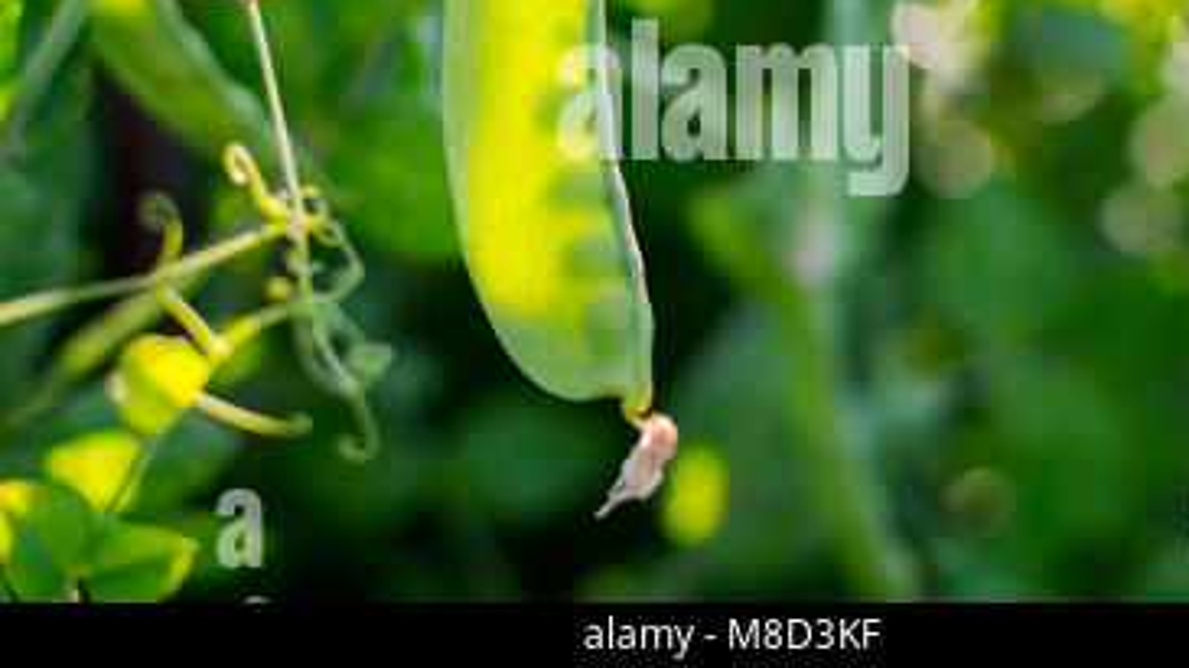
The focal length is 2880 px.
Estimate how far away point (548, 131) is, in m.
0.306
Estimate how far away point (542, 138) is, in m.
0.305
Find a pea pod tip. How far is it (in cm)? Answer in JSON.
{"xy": [643, 461], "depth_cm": 31.0}
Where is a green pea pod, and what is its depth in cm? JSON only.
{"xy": [522, 92], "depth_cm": 30.6}
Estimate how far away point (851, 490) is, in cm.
45.2
